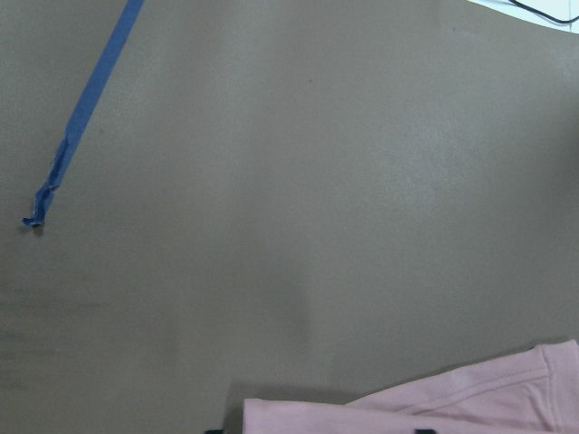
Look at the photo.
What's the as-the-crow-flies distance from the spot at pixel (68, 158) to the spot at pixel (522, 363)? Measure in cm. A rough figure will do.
28 centimeters.
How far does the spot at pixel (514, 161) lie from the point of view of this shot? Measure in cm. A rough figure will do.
29 centimeters.
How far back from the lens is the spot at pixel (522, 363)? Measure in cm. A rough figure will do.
24 centimeters.
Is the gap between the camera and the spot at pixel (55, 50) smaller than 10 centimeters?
No.
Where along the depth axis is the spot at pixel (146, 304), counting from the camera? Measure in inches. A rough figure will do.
9 inches.
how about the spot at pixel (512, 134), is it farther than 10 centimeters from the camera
Yes.
